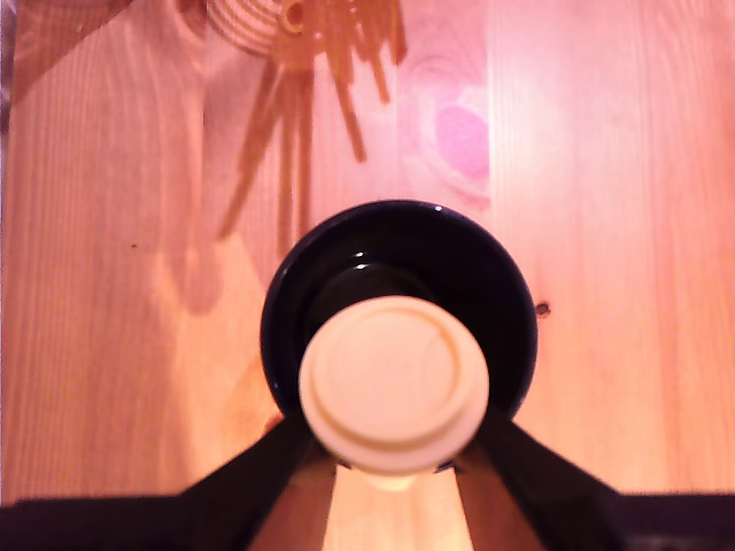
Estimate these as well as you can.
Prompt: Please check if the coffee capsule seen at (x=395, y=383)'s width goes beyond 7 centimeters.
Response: No

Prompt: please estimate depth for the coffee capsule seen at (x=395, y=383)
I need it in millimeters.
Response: 93 millimeters

